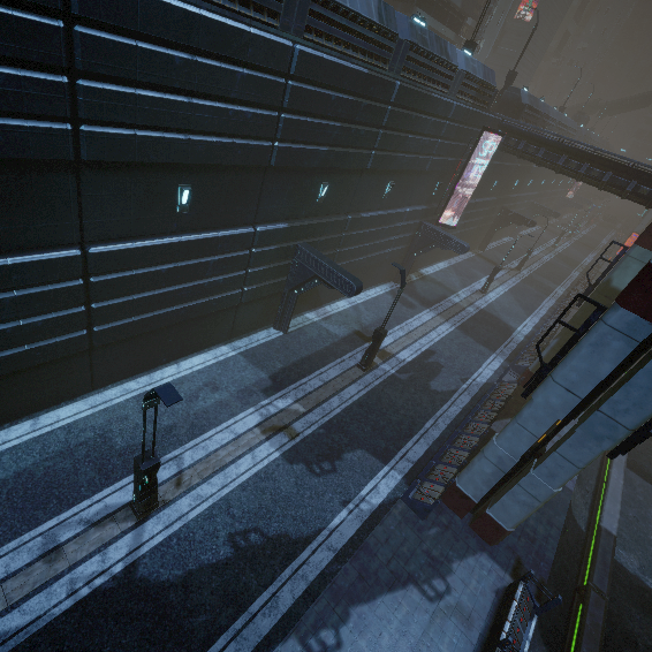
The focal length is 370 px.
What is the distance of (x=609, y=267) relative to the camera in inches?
700

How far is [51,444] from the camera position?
11.3 meters

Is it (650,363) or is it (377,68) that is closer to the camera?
(650,363)

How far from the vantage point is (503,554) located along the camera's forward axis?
1335 centimetres

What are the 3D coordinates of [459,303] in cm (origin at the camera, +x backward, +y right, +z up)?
(-2819, 999, 176)

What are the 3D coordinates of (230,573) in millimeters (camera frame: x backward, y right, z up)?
(-10302, -2619, -6730)

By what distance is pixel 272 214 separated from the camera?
47.3 feet

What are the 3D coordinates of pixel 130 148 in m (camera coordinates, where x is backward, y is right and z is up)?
(-8.92, -4.94, 4.50)

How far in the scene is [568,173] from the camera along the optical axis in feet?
77.5

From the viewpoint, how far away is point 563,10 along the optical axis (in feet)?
154

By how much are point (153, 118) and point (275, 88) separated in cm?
400

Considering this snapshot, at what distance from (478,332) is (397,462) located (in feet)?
45.7

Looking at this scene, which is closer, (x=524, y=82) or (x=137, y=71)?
(x=137, y=71)

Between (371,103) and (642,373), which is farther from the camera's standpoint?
(371,103)

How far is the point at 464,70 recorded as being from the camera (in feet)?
62.0

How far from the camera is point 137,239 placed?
35.6ft

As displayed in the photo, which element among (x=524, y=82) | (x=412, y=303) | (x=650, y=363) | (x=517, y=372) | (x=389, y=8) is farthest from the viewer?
(x=524, y=82)

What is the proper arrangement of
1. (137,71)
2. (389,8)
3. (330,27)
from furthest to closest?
(389,8), (330,27), (137,71)

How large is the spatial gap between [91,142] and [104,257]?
3137 mm

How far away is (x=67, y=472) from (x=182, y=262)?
7267mm

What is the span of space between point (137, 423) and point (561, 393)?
1326 cm

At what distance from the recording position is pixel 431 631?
10811 millimetres

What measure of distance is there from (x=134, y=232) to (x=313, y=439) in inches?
382
